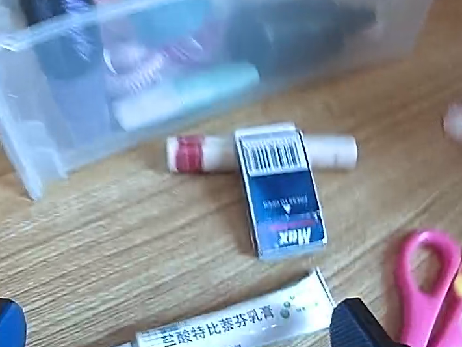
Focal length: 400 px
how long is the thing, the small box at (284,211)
Around 52 mm long.

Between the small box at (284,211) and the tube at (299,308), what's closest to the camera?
The tube, it seems.

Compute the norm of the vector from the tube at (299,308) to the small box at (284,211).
I'd say 38 mm.

